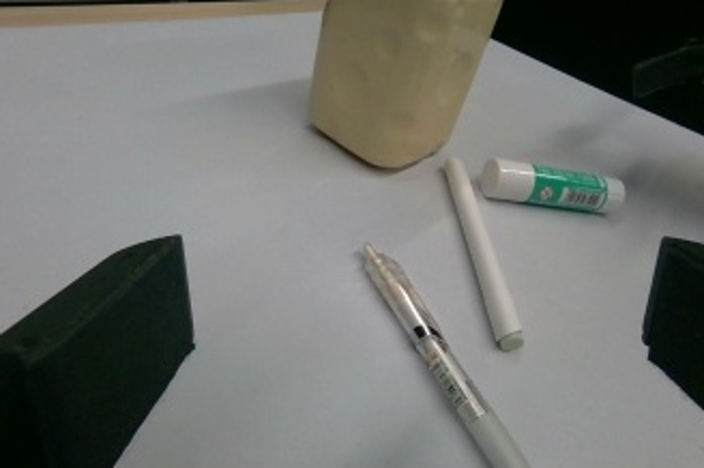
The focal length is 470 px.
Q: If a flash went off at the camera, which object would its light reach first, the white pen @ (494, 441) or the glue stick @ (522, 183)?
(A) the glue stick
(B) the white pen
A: B
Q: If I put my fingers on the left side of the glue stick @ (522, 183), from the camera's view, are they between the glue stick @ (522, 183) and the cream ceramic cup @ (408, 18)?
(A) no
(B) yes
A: B
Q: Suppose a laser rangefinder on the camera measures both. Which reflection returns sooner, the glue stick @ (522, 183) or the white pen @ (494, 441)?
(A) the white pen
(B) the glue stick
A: A
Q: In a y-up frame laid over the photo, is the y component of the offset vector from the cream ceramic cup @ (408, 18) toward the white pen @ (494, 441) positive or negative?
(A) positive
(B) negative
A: B
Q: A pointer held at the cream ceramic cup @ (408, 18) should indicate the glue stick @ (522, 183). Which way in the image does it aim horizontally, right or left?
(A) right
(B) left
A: A
